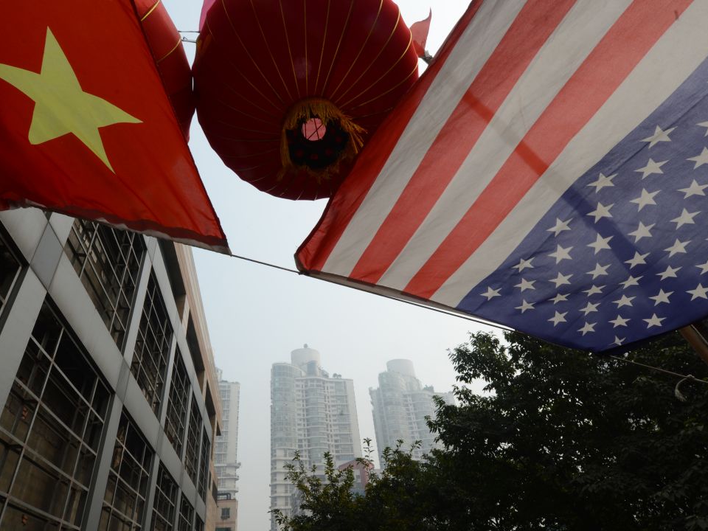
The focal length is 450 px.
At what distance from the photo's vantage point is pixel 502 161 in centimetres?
262

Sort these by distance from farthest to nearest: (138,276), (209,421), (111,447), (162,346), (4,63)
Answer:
(209,421), (162,346), (138,276), (111,447), (4,63)

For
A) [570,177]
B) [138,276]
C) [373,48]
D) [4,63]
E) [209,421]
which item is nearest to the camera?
[4,63]

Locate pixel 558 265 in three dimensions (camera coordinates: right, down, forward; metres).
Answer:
(1.21, 0.00, 2.70)

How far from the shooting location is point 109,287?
8886 millimetres

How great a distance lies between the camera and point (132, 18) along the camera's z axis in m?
2.27

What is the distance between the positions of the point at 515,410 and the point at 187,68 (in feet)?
37.1

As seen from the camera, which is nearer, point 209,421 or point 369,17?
point 369,17

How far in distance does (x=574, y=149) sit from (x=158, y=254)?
11997 millimetres

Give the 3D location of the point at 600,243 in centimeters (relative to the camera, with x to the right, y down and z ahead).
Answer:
(138, -12, 255)

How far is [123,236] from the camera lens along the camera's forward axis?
32.6ft

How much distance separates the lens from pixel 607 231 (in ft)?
8.25

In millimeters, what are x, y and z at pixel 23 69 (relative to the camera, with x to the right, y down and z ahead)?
(-1561, -926, 2077)

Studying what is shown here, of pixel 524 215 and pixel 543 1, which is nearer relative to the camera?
pixel 543 1

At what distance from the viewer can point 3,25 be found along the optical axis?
2000 millimetres

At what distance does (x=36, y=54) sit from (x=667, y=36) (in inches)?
115

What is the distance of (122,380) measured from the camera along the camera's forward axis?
348 inches

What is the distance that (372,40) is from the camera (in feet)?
9.69

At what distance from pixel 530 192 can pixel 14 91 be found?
2.71 m

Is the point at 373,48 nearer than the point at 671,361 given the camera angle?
Yes

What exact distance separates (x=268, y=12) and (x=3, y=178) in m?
1.76

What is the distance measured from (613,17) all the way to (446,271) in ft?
5.19

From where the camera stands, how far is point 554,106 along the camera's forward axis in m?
2.38
